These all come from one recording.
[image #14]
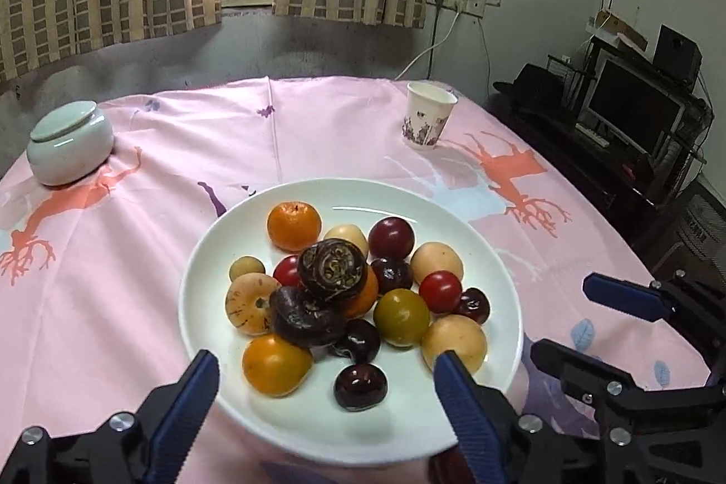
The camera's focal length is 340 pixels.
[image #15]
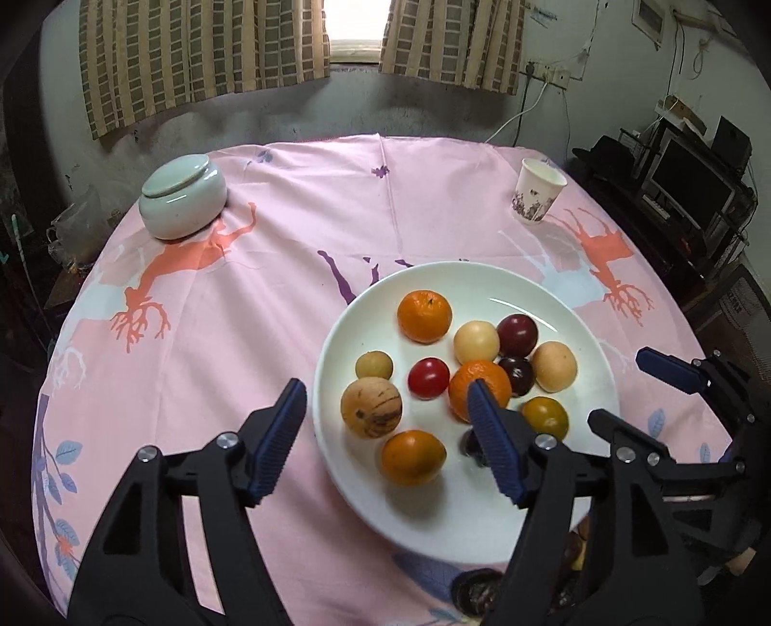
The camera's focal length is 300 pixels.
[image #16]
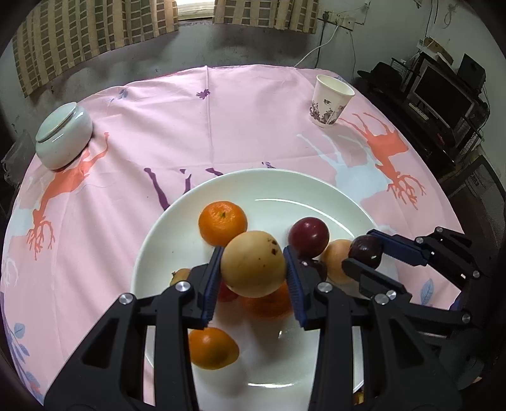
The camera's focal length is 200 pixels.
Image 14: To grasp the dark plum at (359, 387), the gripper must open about 0.033 m.
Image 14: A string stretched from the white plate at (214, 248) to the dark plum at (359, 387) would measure 0.153 m.
